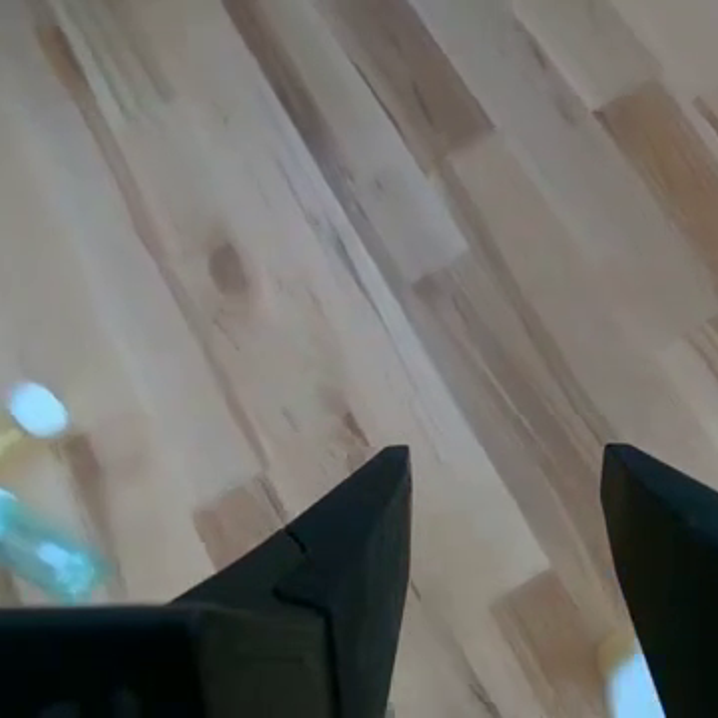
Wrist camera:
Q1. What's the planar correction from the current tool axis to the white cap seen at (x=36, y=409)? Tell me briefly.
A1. You'd move 20.6 cm left and 7.1 cm down.

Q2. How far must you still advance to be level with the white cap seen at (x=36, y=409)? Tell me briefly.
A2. 17.5 cm or so.

